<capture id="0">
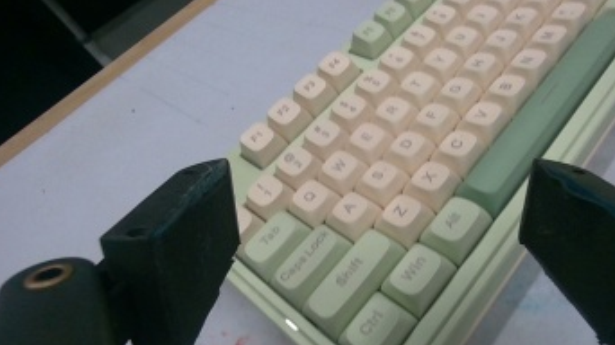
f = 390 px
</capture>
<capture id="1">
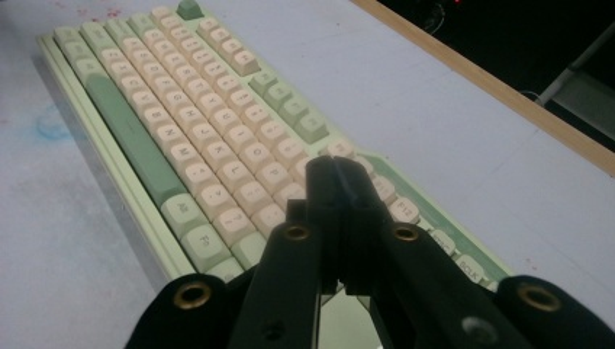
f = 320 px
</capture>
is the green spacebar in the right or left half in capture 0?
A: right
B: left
A

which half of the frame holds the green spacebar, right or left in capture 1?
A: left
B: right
A

